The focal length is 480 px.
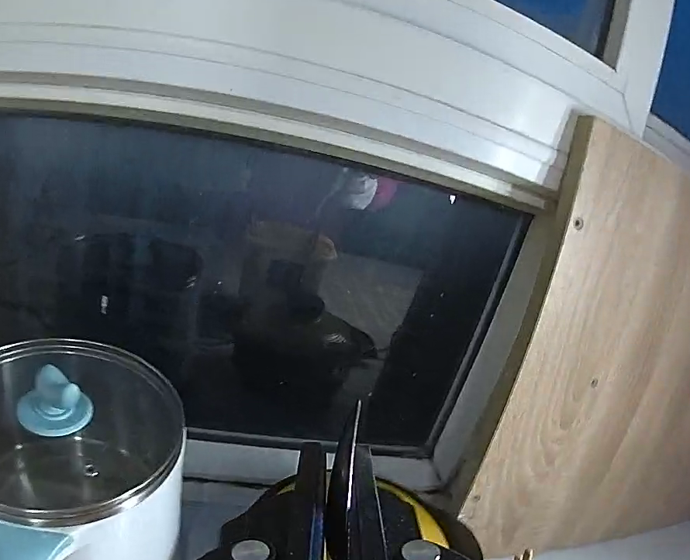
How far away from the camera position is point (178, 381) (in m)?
0.416

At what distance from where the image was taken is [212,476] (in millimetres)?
415

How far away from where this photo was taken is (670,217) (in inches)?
13.68

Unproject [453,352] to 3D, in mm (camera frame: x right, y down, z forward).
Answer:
(109, 71, 467)

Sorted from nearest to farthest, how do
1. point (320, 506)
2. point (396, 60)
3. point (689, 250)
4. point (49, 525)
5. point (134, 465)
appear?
point (320, 506)
point (49, 525)
point (134, 465)
point (396, 60)
point (689, 250)

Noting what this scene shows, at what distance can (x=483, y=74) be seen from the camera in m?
0.303

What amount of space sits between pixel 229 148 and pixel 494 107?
0.196 metres

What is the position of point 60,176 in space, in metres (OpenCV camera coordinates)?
(-0.220, -0.087, 0.323)

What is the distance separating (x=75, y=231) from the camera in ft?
1.126

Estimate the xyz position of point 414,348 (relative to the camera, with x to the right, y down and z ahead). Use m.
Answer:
(0.067, 0.066, 0.456)

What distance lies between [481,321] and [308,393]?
184 mm

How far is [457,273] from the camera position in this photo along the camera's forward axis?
431 mm

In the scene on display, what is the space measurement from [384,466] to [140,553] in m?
0.306

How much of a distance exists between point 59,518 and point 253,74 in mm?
269

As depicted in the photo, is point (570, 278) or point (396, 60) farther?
point (570, 278)

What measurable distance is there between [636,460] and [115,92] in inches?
23.03

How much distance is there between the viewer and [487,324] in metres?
0.459

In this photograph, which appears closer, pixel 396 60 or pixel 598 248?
pixel 396 60

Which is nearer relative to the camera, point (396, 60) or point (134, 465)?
point (134, 465)

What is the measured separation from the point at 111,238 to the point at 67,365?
0.115 m

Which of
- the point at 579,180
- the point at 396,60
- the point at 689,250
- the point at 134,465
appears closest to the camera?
the point at 134,465

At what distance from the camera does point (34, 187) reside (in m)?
0.320

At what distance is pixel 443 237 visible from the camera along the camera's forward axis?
16.25 inches
